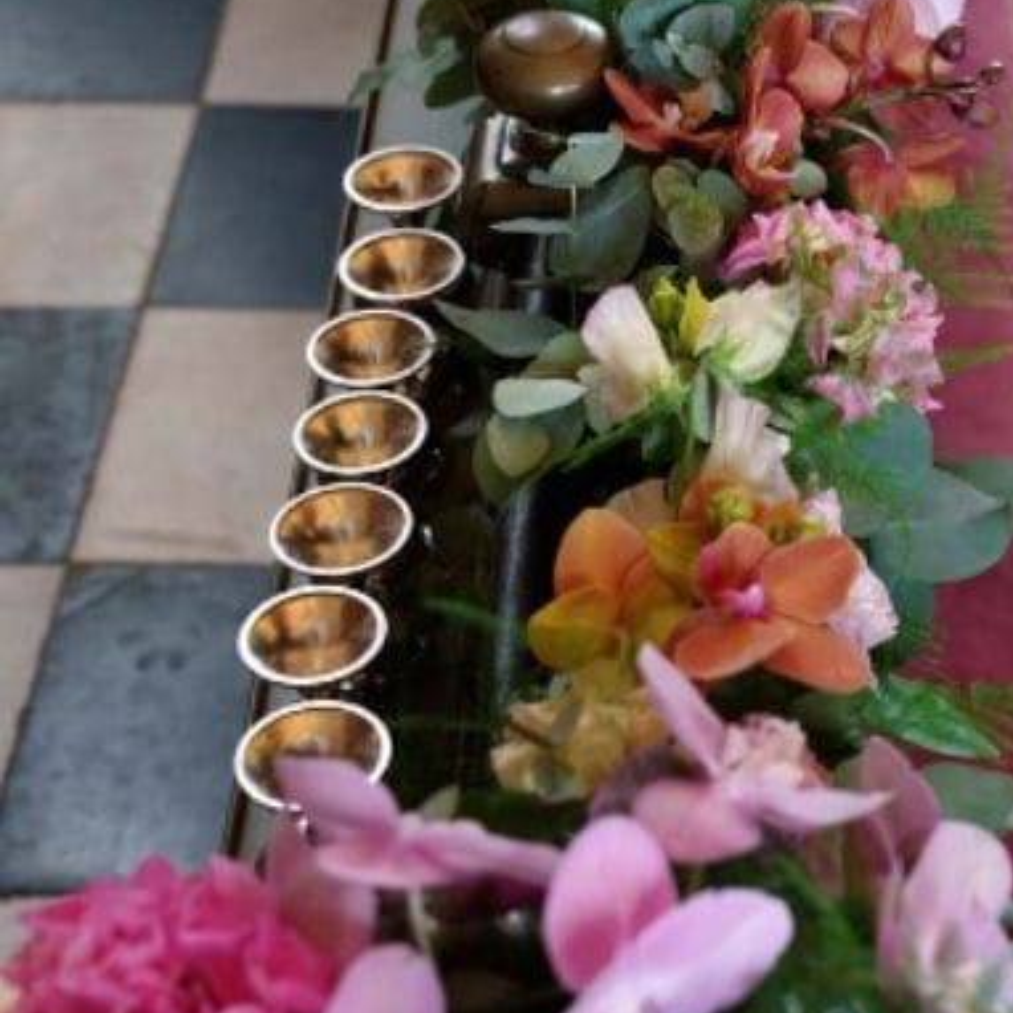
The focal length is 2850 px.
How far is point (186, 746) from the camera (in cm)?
156.1
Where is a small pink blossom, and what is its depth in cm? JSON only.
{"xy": [635, 971], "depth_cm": 70.8}
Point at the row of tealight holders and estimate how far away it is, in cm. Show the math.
Location: (354, 481)
Opposite edges: (279, 804), (417, 147)
Span in the image = √((417 - 279)² + (804 - 147)²) = 671 px
Real span ≈ 24.6 cm
Distance = focal length × real span / span in the image = 2850 × 24.6 / 671 = 104.5 cm
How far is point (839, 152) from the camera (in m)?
1.049
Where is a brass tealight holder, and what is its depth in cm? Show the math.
Location: (308, 741)
Opposite edges: (234, 762), (383, 725)
Span in the image = √((383 - 234)² + (762 - 725)²) = 154 px
Real span ≈ 5.2 cm
Distance = focal length × real span / span in the image = 2850 × 5.2 / 154 = 96.2 cm
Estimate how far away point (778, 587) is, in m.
0.837
